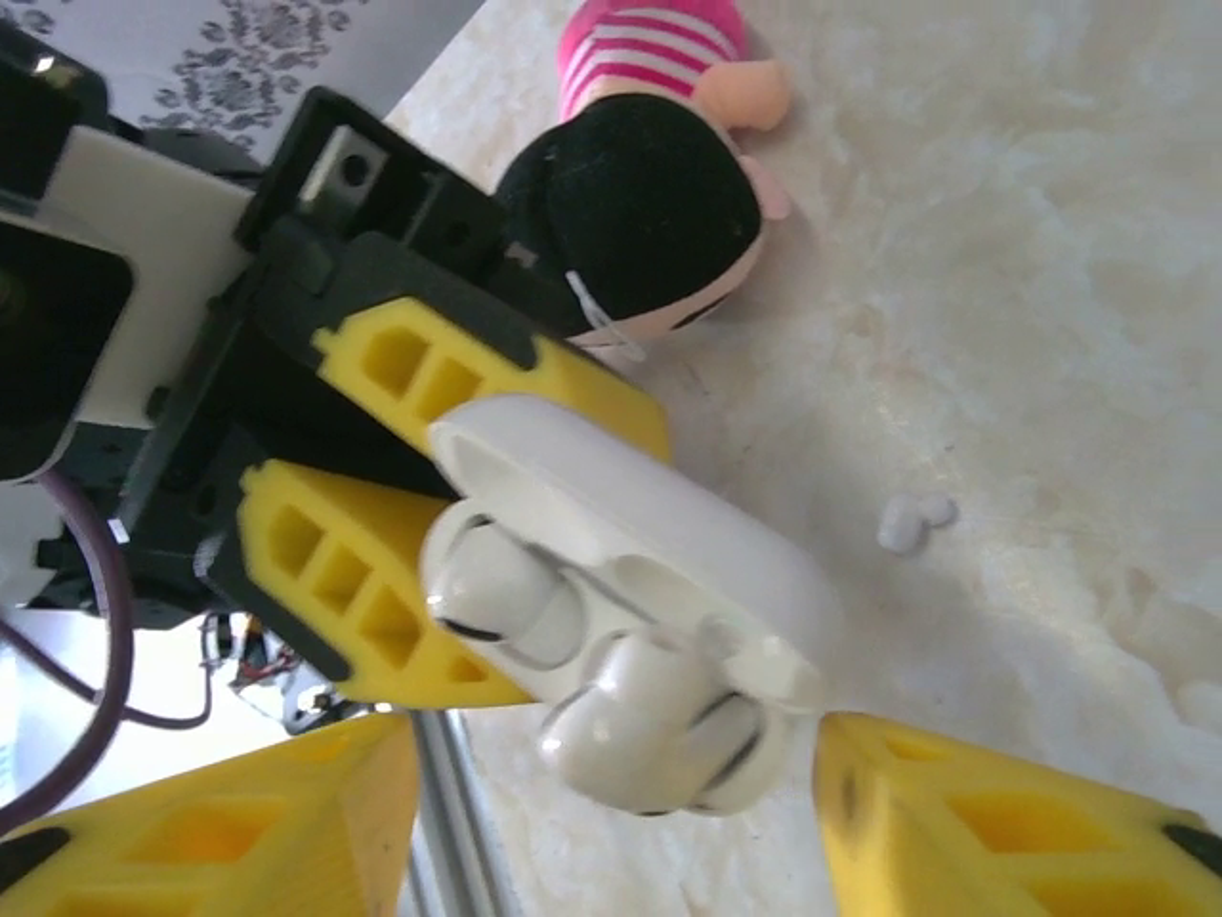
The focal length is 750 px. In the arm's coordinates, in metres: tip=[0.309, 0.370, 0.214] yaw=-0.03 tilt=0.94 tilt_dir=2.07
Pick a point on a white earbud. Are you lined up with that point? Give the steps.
White earbud: pixel (493, 593)
Where the gripper would land, going straight down: (616, 750)
Offset right in the image: about -0.012 m
Offset up in the image: about 0.019 m
Image right, in the arm's axes = (cos(yaw), sin(yaw)) = (cos(-0.03), sin(-0.03)) = (1.000, -0.030)
Image up, in the arm's axes = (-sin(yaw), cos(yaw)) = (0.030, 1.000)
Move = offset right * image right + offset up * image up = -0.012 * (1.000, -0.030) + 0.019 * (0.030, 1.000) = (-0.011, 0.019) m
Target = tip + move = (0.309, 0.370) + (-0.011, 0.019) = (0.298, 0.389) m
Distance to move = sqrt((-0.011)^2 + 0.019^2) = 0.022 m
Lined up (within 0.02 m)? 0.022 >= 0.02, so no
